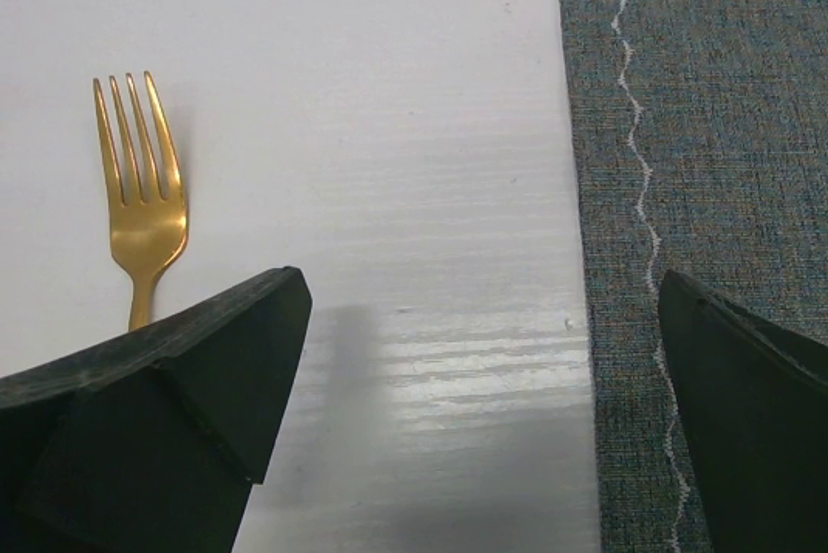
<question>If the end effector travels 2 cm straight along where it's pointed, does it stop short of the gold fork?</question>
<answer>yes</answer>
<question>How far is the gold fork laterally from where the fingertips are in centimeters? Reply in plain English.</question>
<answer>10.5 cm to the left.</answer>
